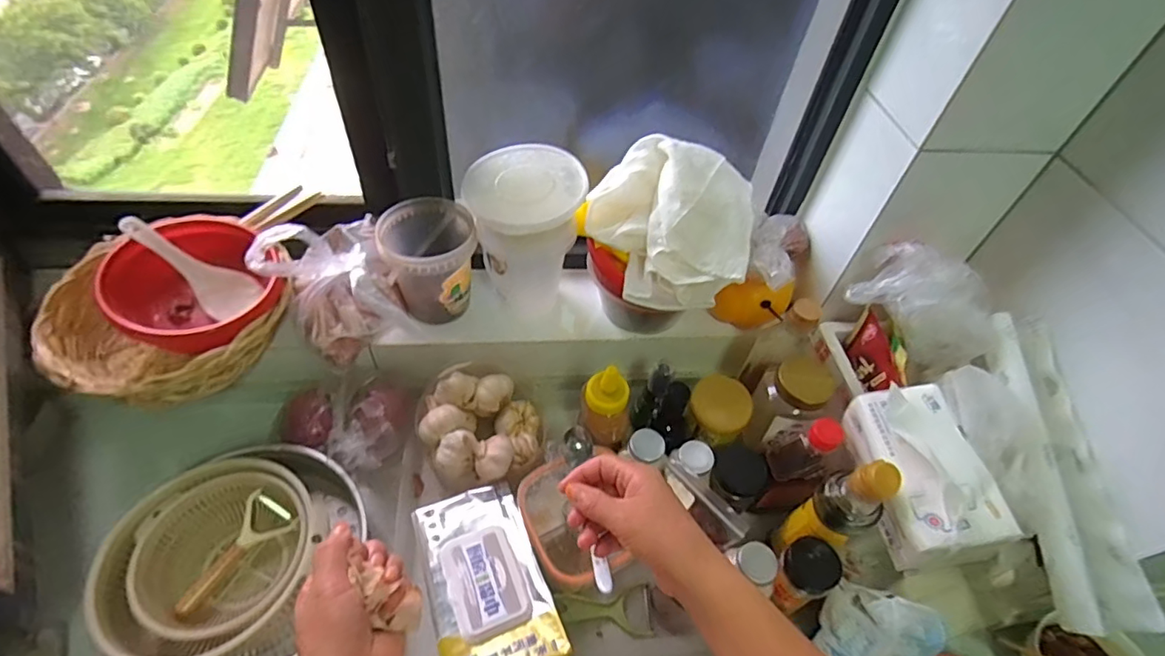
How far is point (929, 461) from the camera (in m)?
0.51
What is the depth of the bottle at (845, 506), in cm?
57.8
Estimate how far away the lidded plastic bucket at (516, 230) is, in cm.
70.4
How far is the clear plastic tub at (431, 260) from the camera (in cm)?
71.7
